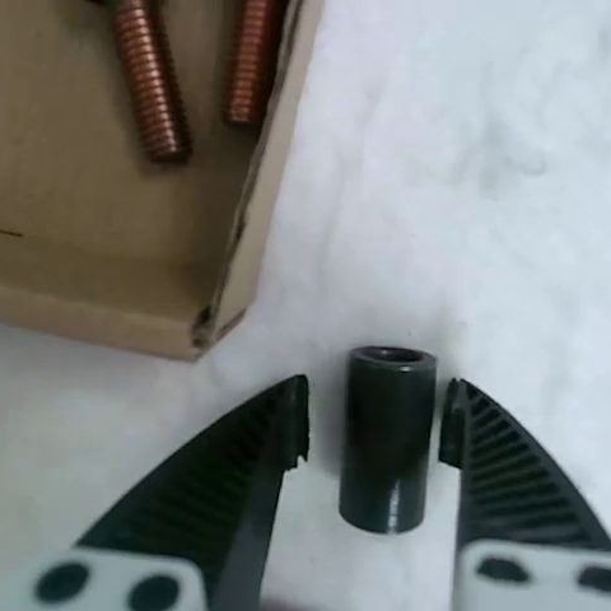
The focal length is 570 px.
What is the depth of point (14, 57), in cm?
11.6
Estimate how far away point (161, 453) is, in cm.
13.1
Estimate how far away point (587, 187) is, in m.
0.119
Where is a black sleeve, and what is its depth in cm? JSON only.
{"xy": [387, 439], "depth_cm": 11.4}
